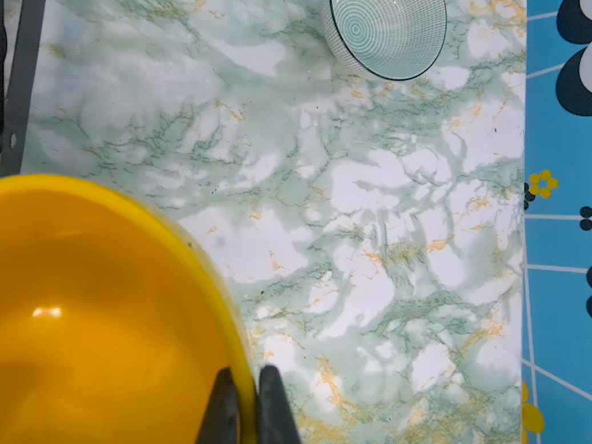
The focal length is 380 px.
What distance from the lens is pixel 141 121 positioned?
0.278m

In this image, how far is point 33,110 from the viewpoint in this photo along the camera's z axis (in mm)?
240

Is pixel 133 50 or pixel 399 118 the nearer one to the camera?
pixel 133 50

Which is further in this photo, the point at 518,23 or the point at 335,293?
the point at 518,23

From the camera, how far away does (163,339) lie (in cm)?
13.8

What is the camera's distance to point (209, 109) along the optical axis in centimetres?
30.5

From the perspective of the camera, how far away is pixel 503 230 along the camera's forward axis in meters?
0.466

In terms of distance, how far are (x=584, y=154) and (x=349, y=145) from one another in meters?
0.282

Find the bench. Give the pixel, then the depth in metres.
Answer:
(314, 223), 0.355 metres

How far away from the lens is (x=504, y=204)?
0.467m

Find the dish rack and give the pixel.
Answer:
(23,75)

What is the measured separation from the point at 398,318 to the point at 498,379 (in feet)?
0.478

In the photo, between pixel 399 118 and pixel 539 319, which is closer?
pixel 399 118

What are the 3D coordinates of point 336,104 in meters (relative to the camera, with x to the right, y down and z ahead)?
(0.037, -0.104, 0.364)

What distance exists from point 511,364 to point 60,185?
50.1 centimetres

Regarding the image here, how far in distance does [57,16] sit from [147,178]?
0.431ft

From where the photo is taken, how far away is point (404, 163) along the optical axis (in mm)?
401

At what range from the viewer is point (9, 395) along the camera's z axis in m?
0.127

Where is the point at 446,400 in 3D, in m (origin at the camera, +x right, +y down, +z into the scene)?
(0.142, 0.161, 0.431)
